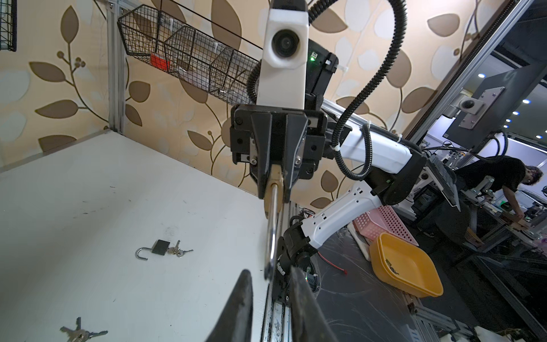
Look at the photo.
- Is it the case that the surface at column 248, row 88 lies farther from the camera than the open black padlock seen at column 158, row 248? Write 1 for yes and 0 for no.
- 0
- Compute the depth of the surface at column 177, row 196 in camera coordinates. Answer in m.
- 0.614 metres from the camera.
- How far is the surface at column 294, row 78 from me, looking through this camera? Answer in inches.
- Maybe 6.7 inches.
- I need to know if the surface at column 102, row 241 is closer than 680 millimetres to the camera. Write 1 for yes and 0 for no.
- 1
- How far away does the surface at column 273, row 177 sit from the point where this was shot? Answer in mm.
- Estimated at 131 millimetres.
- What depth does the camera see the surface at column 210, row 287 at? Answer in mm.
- I'd say 450 millimetres.
